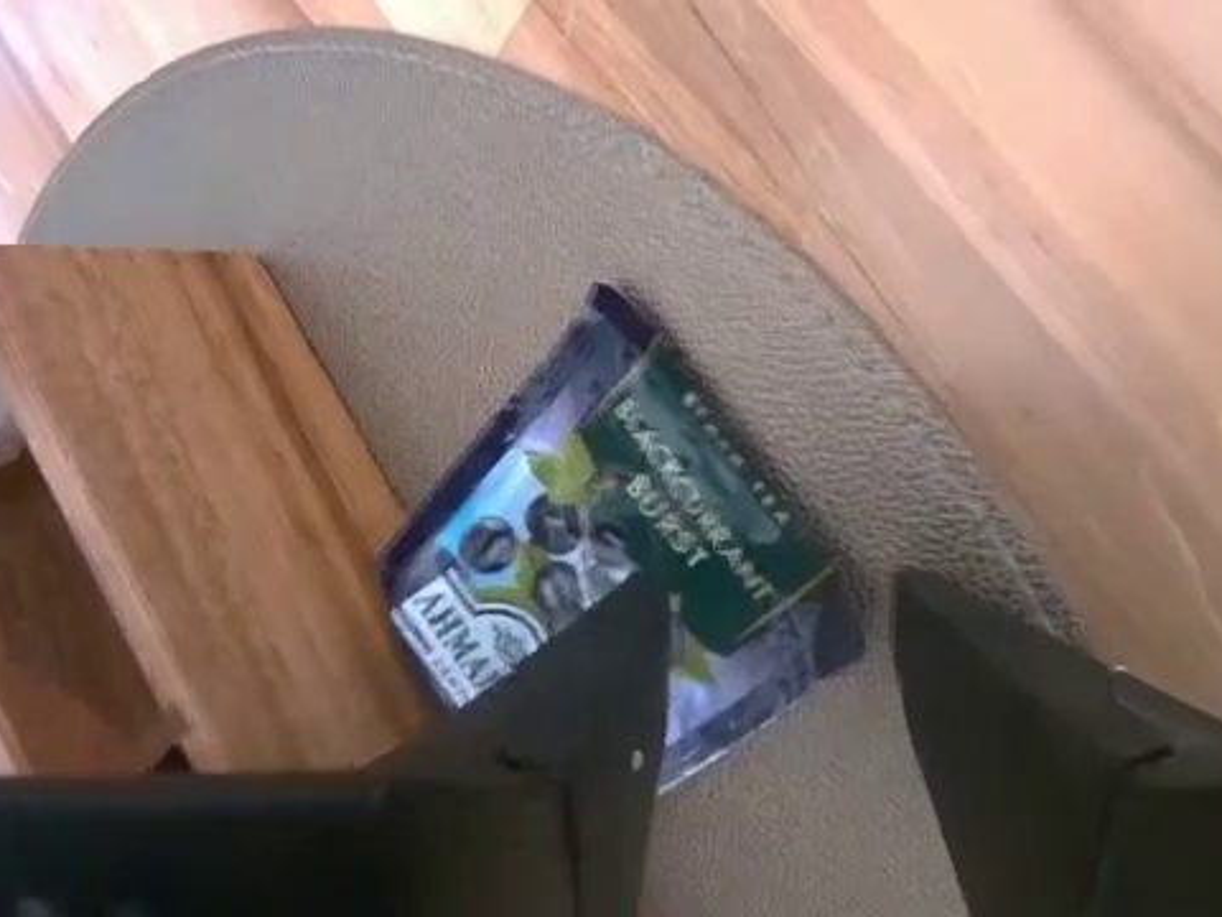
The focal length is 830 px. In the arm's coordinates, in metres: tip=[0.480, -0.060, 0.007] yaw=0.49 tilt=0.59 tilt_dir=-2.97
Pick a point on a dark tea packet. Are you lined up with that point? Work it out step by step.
Dark tea packet: pixel (604, 487)
Where the gripper would land: (809, 595)
Gap right in the image ~ -0.028 m
Gap up in the image ~ 0.013 m
Image right, in the arm's axes = (cos(yaw), sin(yaw)) = (cos(0.49), sin(0.49)) = (0.882, 0.471)
Image up, in the arm's axes = (-sin(yaw), cos(yaw)) = (-0.471, 0.882)
Move = gap right * image right + gap up * image up = -0.028 * (0.882, 0.471) + 0.013 * (-0.471, 0.882) = (-0.031, -0.002) m
New position = tip + move = (0.480, -0.060) + (-0.031, -0.002) = (0.449, -0.062) m
Length of the move = sqrt((-0.031)**2 + (-0.002)**2) = 0.031 m
Lined up (within 0.02 m)? 0.031 >= 0.02, so no
